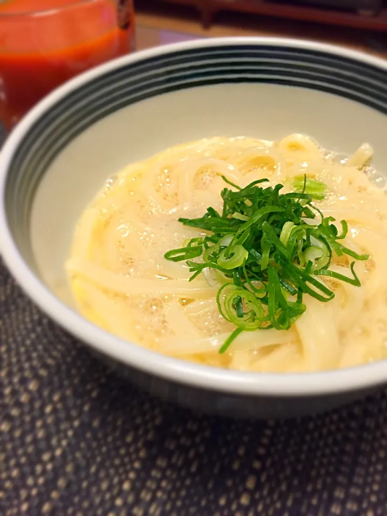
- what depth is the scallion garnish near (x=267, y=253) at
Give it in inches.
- I'd estimate 9.3 inches.
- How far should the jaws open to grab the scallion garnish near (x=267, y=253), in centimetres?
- 5.5 centimetres, roughly.
